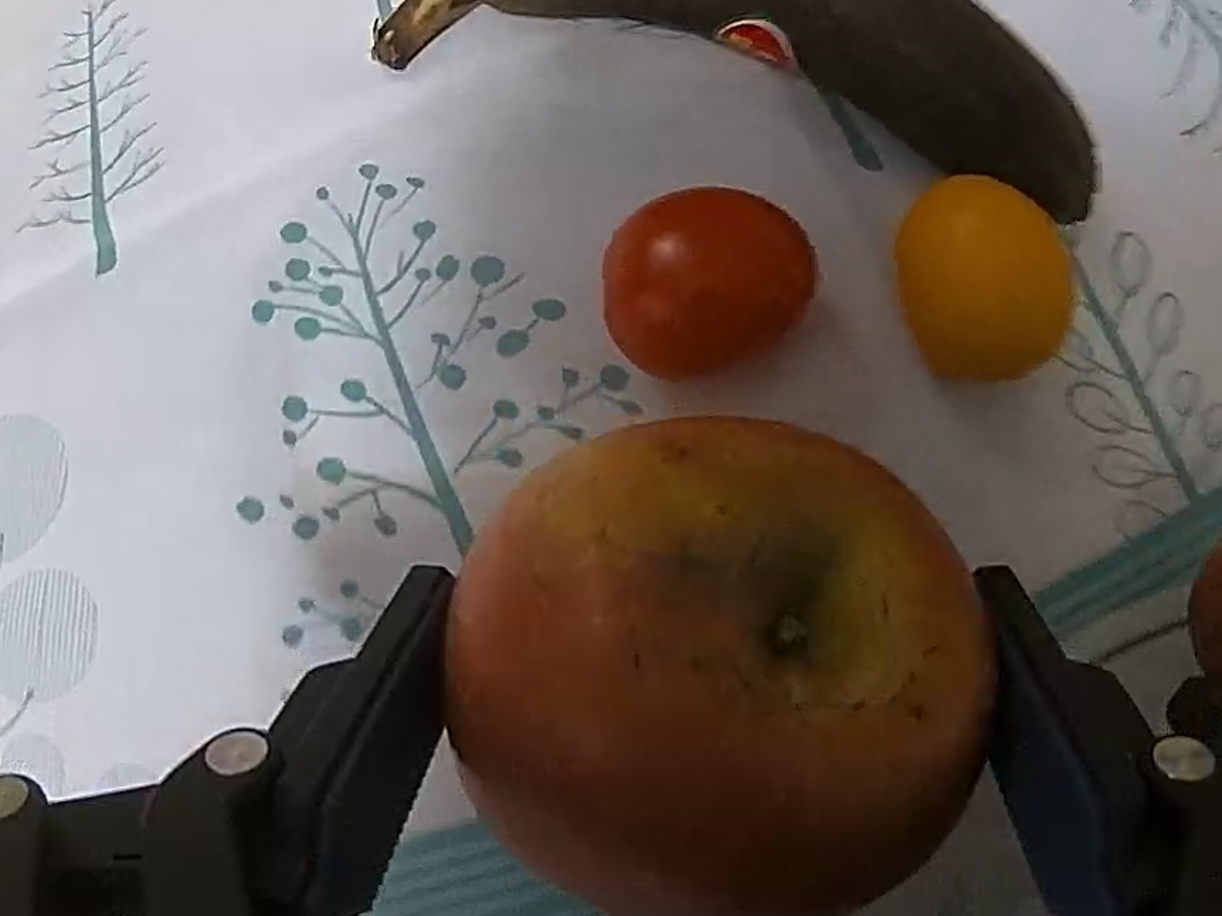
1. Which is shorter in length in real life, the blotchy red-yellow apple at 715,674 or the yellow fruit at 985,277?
the yellow fruit
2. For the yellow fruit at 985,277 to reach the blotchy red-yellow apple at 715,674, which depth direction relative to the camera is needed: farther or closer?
closer
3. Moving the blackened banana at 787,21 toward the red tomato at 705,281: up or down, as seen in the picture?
down
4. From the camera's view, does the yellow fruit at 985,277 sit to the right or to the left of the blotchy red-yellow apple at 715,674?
right
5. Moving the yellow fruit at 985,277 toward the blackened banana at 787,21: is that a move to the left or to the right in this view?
left
